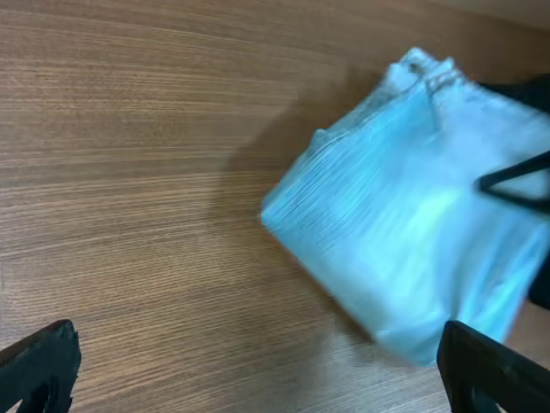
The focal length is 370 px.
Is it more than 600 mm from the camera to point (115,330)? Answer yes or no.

no

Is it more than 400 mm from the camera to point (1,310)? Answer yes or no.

no

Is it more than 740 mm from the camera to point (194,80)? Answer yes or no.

no

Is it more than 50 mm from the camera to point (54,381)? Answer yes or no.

yes

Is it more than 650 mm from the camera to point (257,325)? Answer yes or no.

no

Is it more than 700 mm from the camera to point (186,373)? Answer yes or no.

no

